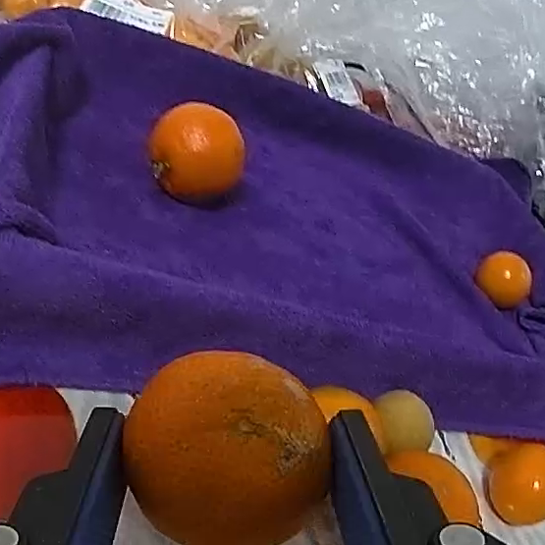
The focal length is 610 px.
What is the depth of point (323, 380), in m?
0.192
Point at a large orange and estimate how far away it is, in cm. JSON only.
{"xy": [223, 438], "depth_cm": 10.3}
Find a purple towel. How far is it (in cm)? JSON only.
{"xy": [337, 265], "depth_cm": 27.9}
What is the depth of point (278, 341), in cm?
18.0
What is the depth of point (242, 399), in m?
0.108
